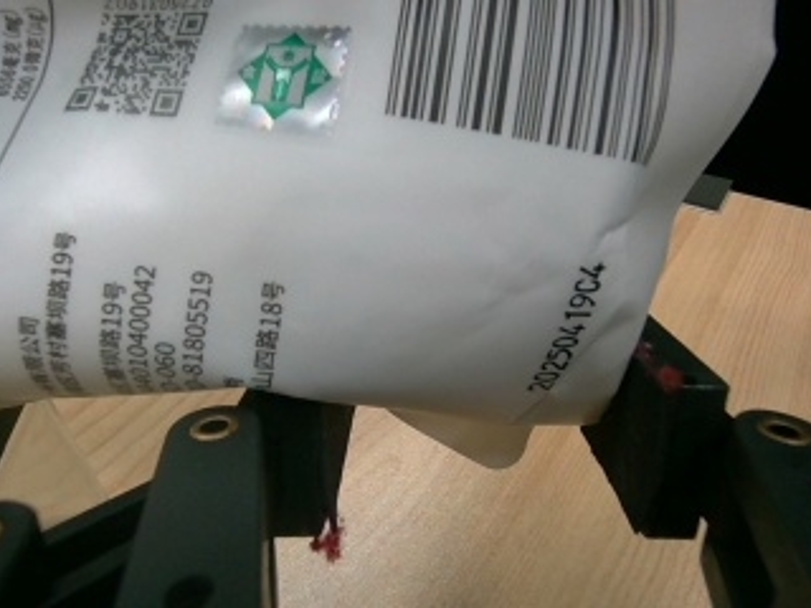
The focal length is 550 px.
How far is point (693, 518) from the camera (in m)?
0.071
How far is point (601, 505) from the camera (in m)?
0.168
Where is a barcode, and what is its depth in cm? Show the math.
Location: (530, 69)
Opposite edges: (397, 45), (668, 83)
Span in the image = √((668 − 397)² + (83 − 45)²) = 274 px
True span ≈ 2.7 cm
Depth = focal length × true span / span in the image = 550 × 2.7 / 274 = 5.4 cm
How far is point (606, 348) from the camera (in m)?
0.063
